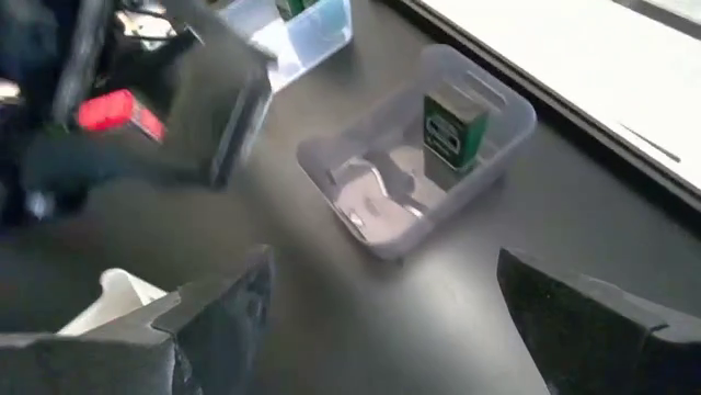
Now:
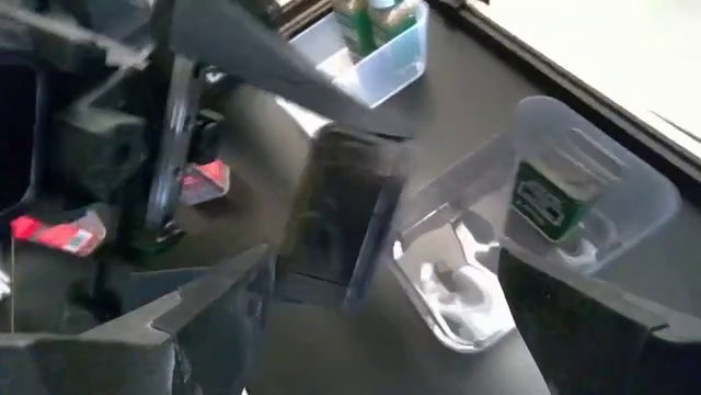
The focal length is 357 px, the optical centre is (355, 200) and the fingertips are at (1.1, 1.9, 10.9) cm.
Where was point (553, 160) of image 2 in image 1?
[447, 93]
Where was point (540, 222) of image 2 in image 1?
[445, 153]
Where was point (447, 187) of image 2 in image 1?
[369, 133]
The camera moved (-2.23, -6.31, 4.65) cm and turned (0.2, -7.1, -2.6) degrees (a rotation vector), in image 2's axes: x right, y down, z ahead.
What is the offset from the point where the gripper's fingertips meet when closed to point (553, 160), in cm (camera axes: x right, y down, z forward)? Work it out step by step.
Same point in image 1: (447, 93)
Lens distortion: small
Without the rotation = (447, 93) rotated by (-0.2, 7.1, 2.6) degrees = (501, 95)
Disparity in y = 95 - 160 = -65 px
Pixels from centre = 95 - 200 = -105 px
Depth = (focal length · move down - pixels from centre · move ahead) / disparity = (357 · (-6.31) - (-105) · 4.65) / (-65) = (-2252.67 - (-488.25)) / (-65) = -1764.42 / (-65) = 27.1 cm
Right of the camera = (x - centre x) · depth / focal length = (553 - 355) · 27.1 / 357 = 15.0 cm
Down from the camera = (y - centre y) · depth / focal length = (160 - 200) · 27.1 / 357 = -3.0 cm
Offset = (right, down, depth) - fingertips = (15.0, -3.0, 27.1) - (1.1, 1.9, 10.9) = (13.9, -4.9, 16.2) cm
Between the fingers? no
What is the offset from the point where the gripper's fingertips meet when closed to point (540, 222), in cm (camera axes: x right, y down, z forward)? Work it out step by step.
Same point in image 1: (445, 153)
Lens distortion: small
Without the rotation = (445, 153) rotated by (-0.2, 7.1, 2.6) degrees = (496, 158)
Disparity in y = 158 - 222 = -64 px
Pixels from centre = 158 - 200 = -42 px
Depth = (focal length · move down - pixels from centre · move ahead) / disparity = (357 · (-6.31) - (-42) · 4.65) / (-64) = (-2252.67 - (-195.3)) / (-64) = -2057.37 / (-64) = 32.1 cm
Right of the camera = (x - centre x) · depth / focal length = (540 - 355) · 32.1 / 357 = 16.6 cm
Down from the camera = (y - centre y) · depth / focal length = (222 - 200) · 32.1 / 357 = 2.0 cm
Offset = (right, down, depth) - fingertips = (16.6, 2.0, 32.1) - (1.1, 1.9, 10.9) = (15.5, 0.1, 21.2) cm
Between the fingers? no
